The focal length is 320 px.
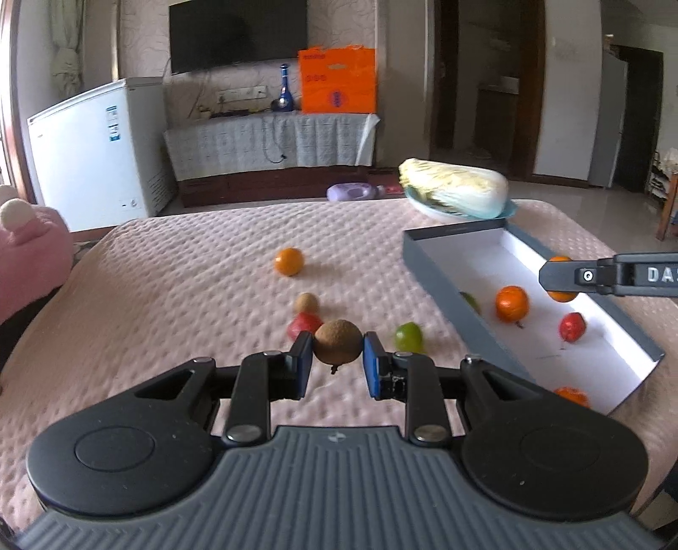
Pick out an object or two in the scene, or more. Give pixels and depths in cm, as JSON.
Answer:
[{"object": "brown kiwi", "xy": [338, 341], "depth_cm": 14.3}]

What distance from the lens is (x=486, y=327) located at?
9.34 inches

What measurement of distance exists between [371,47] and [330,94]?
2.007 ft

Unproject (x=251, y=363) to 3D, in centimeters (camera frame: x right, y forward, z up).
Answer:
(-2.8, 9.7, -3.2)

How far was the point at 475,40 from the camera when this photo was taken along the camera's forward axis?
2.551 m

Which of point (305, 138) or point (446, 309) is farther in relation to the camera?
point (305, 138)

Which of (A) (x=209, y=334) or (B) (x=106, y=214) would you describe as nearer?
(A) (x=209, y=334)

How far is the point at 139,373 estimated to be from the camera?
0.787 ft

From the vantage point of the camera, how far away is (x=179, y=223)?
0.511 metres

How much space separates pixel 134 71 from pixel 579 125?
144.07 inches

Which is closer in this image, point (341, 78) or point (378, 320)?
point (378, 320)

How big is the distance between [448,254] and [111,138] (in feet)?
5.737

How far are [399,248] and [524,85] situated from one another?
2.654m

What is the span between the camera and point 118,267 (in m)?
0.390

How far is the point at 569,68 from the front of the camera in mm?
1731

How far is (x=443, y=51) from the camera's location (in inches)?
104.30

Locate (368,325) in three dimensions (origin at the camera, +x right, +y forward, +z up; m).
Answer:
(0.029, 0.305, -0.058)

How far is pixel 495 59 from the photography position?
2.644 m
